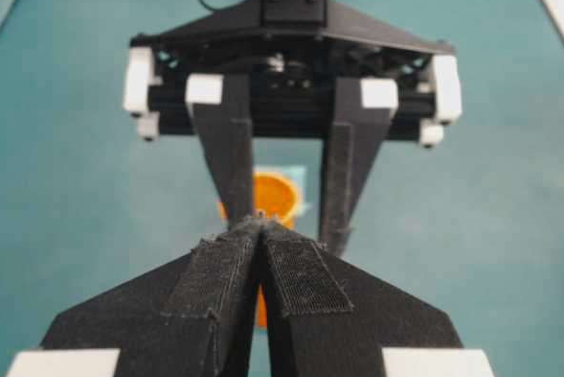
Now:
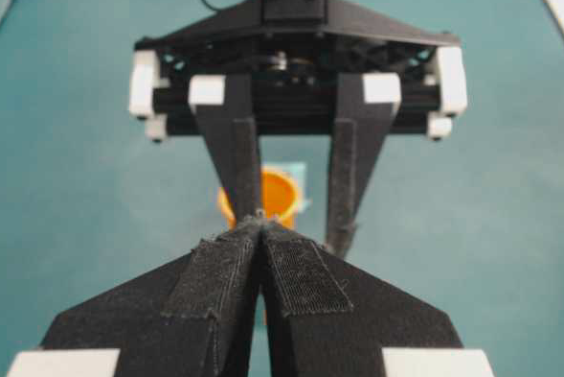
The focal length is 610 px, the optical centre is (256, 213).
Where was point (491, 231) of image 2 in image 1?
[489, 234]
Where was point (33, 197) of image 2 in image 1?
[32, 198]
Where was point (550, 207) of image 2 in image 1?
[547, 211]
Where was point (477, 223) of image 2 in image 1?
[475, 227]
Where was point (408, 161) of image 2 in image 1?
[406, 165]
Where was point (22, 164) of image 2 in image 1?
[22, 166]
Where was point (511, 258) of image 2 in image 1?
[509, 261]
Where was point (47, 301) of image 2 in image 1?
[47, 303]
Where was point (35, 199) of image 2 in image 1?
[35, 200]
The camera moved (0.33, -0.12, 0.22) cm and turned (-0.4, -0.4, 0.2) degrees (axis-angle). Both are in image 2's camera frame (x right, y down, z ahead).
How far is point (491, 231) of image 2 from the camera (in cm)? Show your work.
Same point in image 1: (489, 234)
Lens distortion: small
Without the rotation = (489, 234) rotated by (0.4, 0.4, -0.2) degrees = (494, 229)
Disparity in x = 494 - 491 = 3 px, too small to triangulate
Depth by eye ≈ 49.0 cm
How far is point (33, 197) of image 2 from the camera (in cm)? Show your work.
Same point in image 1: (32, 198)
Lens distortion: small
Without the rotation = (32, 198) rotated by (0.4, 0.4, -0.2) degrees = (37, 195)
Disparity in x = 37 - 33 = 4 px, too small to triangulate
Depth by eye ≈ 53.0 cm
